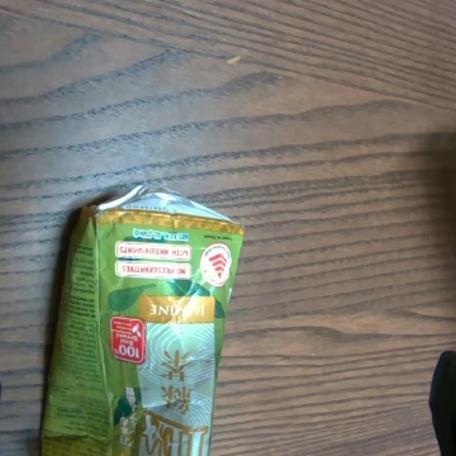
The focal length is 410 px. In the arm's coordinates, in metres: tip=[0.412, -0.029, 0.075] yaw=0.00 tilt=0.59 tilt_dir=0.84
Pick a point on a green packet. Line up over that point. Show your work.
Green packet: pixel (153, 255)
Spot straight below the gripper: (155, 332)
Gap right in the image ≈ 0.000 m
Gap up in the image ≈ 0.024 m
Image right, in the arm's axes = (cos(yaw), sin(yaw)) = (cos(0.00), sin(0.00)) = (1.000, 0.000)
Image up, in the arm's axes = (-sin(yaw), cos(yaw)) = (0.000, 1.000)
Move = gap right · image right + gap up · image up = 0.000 · (1.000, 0.000) + 0.024 · (0.000, 1.000) = (0.000, 0.024) m
New position = tip + move = (0.412, -0.029) + (0.000, 0.024) = (0.412, -0.005) m
Length of the move = √(0.000² + 0.024²) = 0.024 m
Lined up to begin with (within 0.02 m)? 0.024 ≥ 0.02, so no
